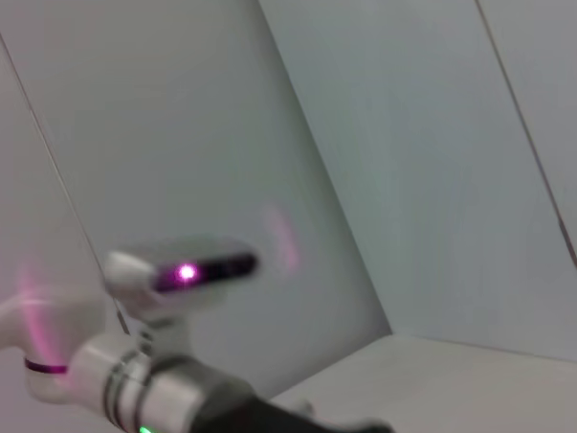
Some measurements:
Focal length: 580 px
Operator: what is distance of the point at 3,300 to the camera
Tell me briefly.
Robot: Relative to the camera, the point at 3,300 sits at a depth of 704mm.
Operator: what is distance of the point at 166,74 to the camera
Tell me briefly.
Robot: Relative to the camera, the point at 166,74 sits at a depth of 778mm.
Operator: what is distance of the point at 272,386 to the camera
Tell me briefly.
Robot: Relative to the camera, the point at 272,386 sits at a depth of 826mm.
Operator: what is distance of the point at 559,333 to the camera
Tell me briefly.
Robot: Relative to the camera, the point at 559,333 sits at a depth of 599mm.
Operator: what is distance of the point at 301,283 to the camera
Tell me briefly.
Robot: Relative to the camera, the point at 301,283 sits at a depth of 843mm.
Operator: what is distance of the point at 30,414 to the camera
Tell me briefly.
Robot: Relative to the camera, the point at 30,414 sits at a depth of 714mm.
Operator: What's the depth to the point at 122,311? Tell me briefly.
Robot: The estimated depth of the point at 122,311 from the camera is 755mm.
